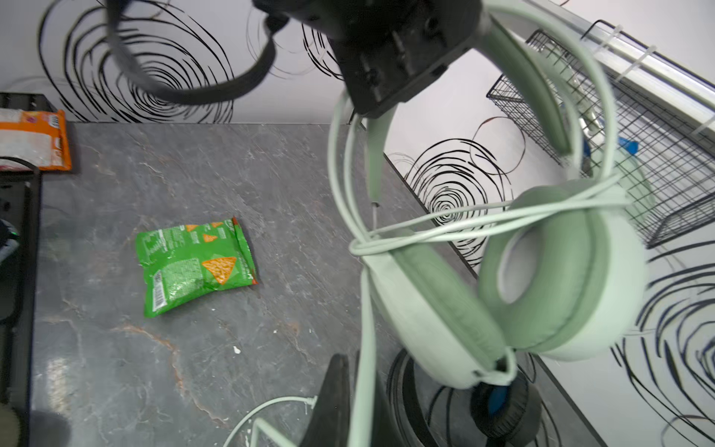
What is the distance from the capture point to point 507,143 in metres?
0.542

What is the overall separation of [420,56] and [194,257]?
1.193 feet

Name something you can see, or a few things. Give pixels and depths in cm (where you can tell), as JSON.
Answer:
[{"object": "black headphones", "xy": [503, 406], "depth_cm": 34.6}, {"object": "pale cable", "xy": [464, 224]}]

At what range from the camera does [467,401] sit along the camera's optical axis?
0.414m

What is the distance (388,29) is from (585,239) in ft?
0.476

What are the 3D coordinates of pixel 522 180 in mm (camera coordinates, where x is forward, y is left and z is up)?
(531, -368, 85)

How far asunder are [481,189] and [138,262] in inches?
26.72

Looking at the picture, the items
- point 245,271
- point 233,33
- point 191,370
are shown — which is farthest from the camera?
point 233,33

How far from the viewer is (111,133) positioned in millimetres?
469

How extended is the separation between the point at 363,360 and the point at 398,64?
0.119 meters

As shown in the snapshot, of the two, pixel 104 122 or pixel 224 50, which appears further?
pixel 224 50

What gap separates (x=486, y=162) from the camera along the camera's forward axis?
0.584m

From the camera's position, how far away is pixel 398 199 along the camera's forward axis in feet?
2.171

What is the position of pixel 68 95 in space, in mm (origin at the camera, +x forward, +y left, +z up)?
(479, 538, 230)

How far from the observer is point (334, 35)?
117mm

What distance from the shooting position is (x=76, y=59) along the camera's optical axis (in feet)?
1.477

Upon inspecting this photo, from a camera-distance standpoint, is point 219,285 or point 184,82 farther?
point 184,82

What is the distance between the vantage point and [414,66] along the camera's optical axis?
0.114 meters
